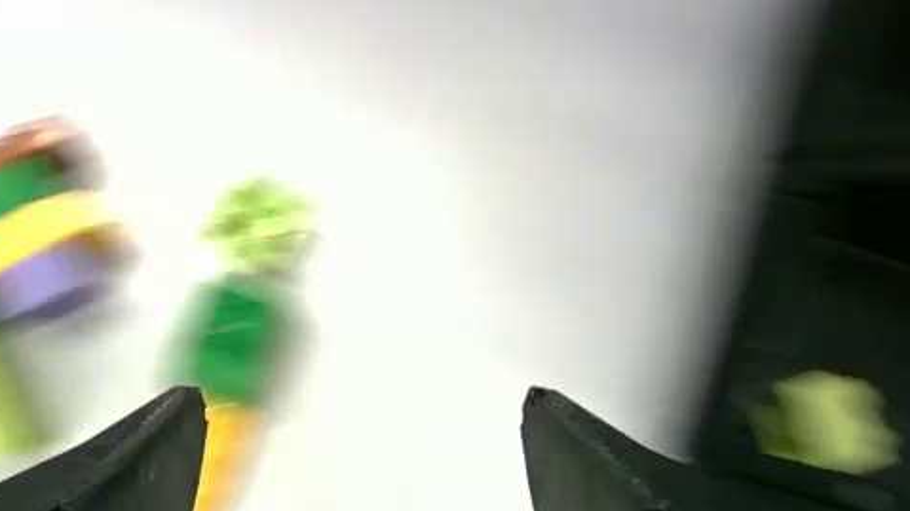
(1) How should I move, left or right, to get my gripper in line with the lime lego located at (823, 418)?
Solution: Hmm, right.
(2) Tool tip moves 1.9 inches along its heading. Still short of the lime lego located at (823, 418) afterwards? Return a boolean.
Solution: true
